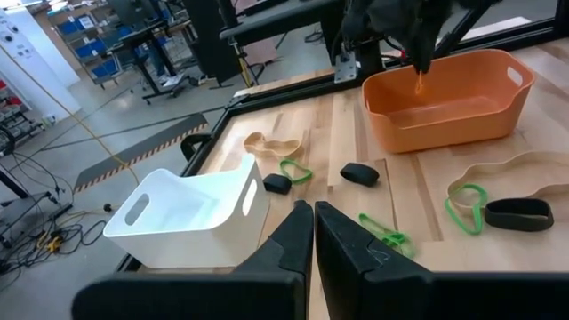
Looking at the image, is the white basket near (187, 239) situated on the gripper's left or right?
It's left for the white basket near (187, 239).
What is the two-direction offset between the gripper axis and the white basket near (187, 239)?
It's 4.9 inches to the left and 5.5 inches down.
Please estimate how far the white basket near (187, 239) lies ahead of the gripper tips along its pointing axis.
7.2 inches or so.
